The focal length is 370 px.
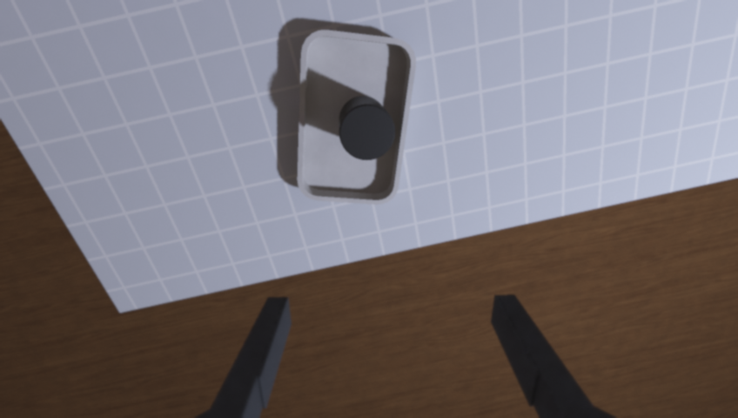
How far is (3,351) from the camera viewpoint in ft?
5.084

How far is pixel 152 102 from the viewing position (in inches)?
14.10

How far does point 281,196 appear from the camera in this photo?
1.336 ft

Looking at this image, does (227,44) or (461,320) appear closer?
(227,44)

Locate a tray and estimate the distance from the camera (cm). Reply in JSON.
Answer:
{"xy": [325, 98], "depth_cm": 36.7}

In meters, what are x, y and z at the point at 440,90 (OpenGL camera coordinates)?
(0.074, 0.122, -0.375)

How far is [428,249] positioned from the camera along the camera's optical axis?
151.3 cm

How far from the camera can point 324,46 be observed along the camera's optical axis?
34.8 cm

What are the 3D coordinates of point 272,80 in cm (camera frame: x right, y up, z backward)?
(-9.5, 12.6, -35.9)

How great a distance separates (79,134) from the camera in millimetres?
365

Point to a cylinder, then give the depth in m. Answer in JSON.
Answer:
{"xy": [365, 128], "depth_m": 0.317}

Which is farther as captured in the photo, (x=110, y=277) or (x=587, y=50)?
(x=110, y=277)

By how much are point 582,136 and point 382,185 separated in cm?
22.9

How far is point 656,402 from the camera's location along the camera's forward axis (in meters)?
2.019

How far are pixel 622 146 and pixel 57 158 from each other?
1.994 ft

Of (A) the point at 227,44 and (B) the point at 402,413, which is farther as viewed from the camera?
(B) the point at 402,413

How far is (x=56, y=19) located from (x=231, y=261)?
0.280 m

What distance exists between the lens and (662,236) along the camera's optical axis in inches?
62.15

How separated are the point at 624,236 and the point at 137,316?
6.870 ft
